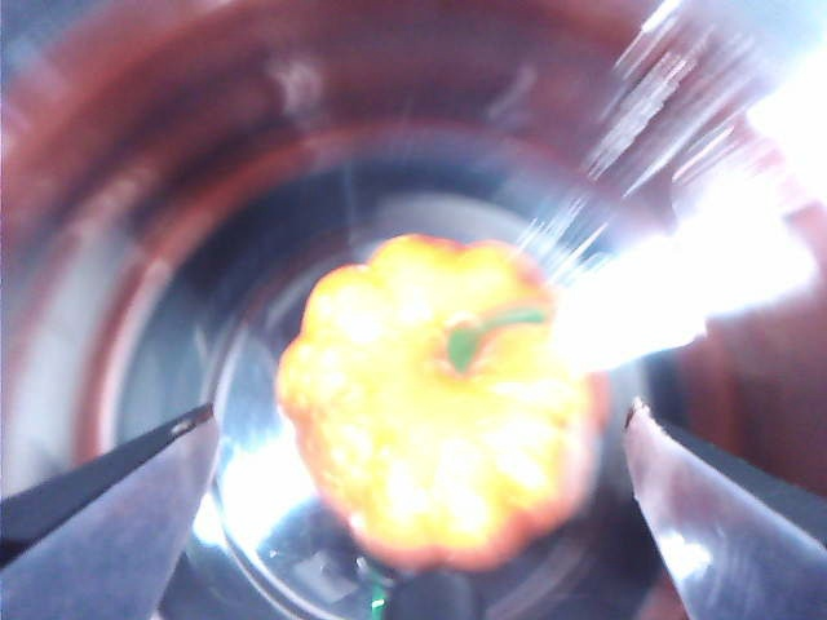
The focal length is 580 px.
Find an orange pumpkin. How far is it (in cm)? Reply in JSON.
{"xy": [389, 350], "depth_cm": 13.2}
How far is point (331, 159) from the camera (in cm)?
20.2
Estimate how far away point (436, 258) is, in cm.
13.7
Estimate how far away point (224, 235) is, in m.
0.197
